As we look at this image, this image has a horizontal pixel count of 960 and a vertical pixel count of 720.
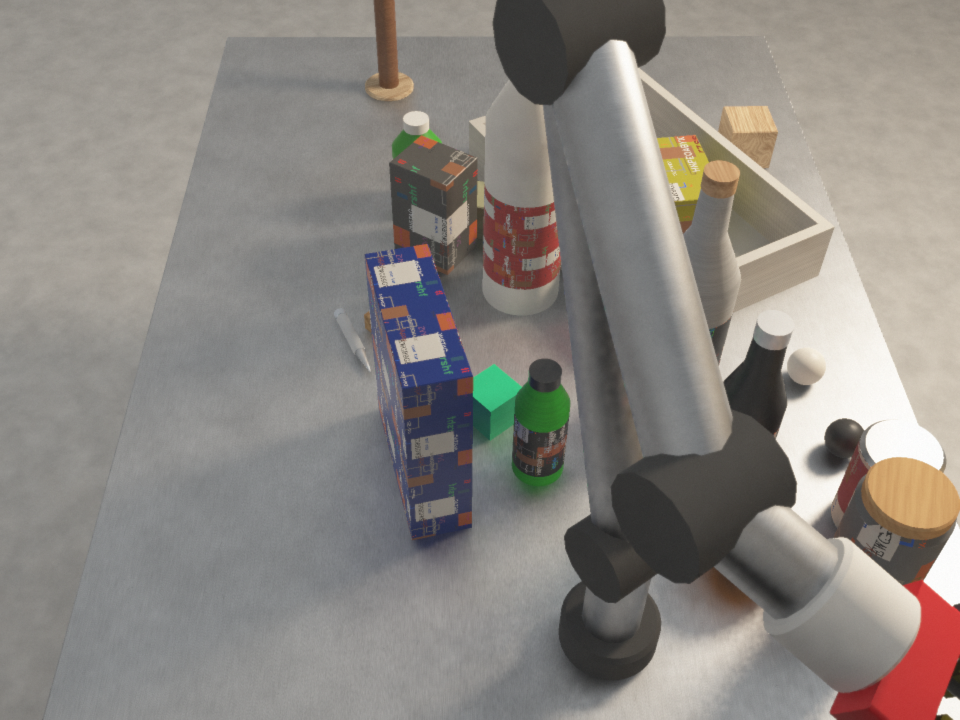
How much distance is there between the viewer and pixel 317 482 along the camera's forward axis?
103.0 cm

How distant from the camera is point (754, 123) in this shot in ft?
4.440

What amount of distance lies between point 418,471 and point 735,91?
2.872 feet

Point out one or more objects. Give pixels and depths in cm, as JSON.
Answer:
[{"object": "ball", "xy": [806, 366], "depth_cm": 109.7}, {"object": "bottle", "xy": [540, 425], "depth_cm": 96.2}]

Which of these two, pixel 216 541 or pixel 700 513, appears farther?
pixel 216 541

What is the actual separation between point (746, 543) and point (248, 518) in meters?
0.592

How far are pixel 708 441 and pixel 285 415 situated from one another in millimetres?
640

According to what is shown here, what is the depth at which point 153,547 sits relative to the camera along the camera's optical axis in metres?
0.977

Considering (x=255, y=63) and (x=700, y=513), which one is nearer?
(x=700, y=513)

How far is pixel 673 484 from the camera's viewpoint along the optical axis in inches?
20.39

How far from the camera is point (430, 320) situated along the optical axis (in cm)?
88.1

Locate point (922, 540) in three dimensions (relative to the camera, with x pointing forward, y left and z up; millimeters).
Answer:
(831, -349, -142)

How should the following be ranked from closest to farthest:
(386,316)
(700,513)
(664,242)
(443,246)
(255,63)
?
(700,513), (664,242), (386,316), (443,246), (255,63)

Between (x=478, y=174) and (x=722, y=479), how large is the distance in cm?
89.3

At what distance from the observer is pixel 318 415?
1.088m

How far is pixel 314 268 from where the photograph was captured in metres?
1.242

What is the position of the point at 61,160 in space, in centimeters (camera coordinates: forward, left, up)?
(274.5, 109.2, 52.0)

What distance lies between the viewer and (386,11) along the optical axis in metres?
1.403
